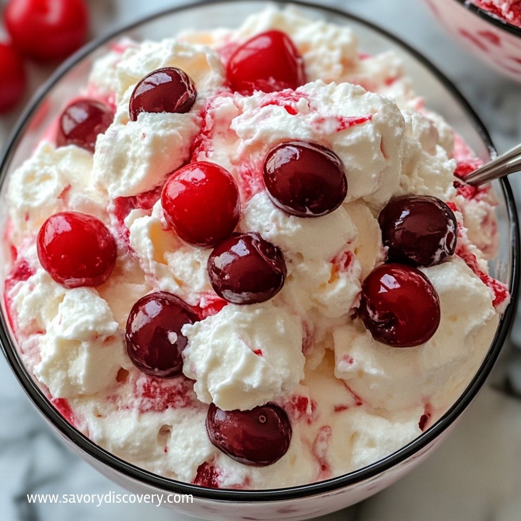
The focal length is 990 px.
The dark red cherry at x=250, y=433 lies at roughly 254 mm from the camera.
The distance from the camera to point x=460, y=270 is 269 mm.
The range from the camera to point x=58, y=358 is 267 mm.
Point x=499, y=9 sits 315 mm from the camera.
